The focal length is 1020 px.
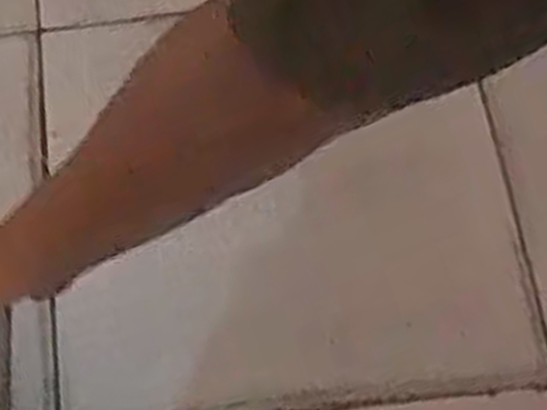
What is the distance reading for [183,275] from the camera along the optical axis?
0.843 metres

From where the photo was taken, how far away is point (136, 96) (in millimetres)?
510

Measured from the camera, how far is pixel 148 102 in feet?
1.673

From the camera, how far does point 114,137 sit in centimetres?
52.1

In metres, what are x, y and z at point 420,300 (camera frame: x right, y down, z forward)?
(0.120, 0.079, 0.858)

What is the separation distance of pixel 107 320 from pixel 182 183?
1.097 feet

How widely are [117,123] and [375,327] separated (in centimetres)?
39.7

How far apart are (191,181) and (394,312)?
37.8cm

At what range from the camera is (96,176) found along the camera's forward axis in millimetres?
530

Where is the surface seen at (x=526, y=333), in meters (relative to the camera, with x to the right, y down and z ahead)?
(0.202, 0.104, 0.846)

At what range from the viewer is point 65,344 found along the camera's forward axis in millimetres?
816

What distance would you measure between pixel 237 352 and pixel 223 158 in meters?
0.357

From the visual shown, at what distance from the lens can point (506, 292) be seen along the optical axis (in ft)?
2.807

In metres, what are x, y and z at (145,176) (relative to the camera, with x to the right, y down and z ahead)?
(-0.066, -0.014, 0.522)

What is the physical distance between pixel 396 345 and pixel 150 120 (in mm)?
401

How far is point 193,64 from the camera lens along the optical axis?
0.496 meters

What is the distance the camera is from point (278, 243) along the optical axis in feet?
2.824

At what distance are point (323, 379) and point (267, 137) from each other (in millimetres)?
379
